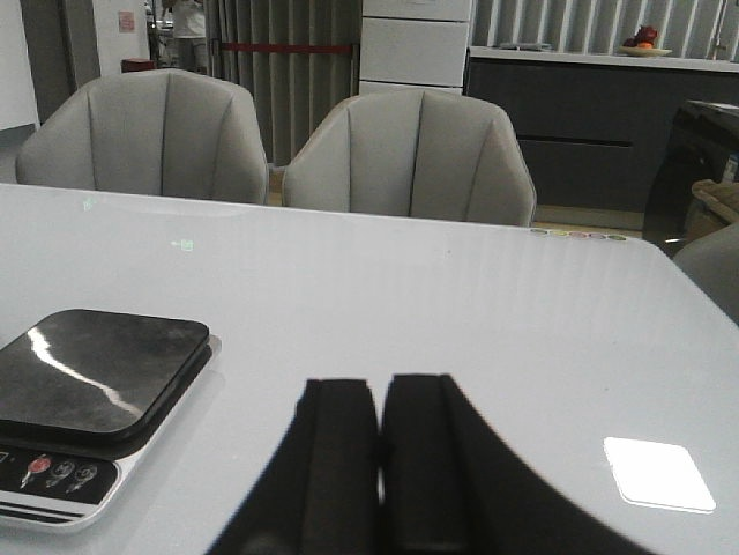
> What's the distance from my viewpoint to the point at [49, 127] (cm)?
~112.3 cm
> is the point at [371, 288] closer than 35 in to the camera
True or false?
true
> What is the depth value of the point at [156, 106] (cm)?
~120.0 cm
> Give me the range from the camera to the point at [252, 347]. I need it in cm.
~50.7 cm
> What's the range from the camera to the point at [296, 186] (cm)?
~109.3 cm
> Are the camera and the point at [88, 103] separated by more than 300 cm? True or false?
false
